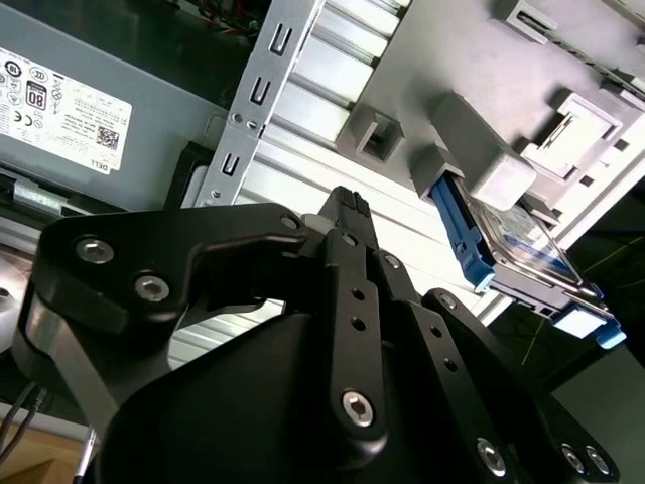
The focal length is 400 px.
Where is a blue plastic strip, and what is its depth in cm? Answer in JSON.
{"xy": [465, 237], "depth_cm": 26.7}
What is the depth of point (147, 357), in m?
0.071
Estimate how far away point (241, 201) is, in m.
0.397
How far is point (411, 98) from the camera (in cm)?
33.3
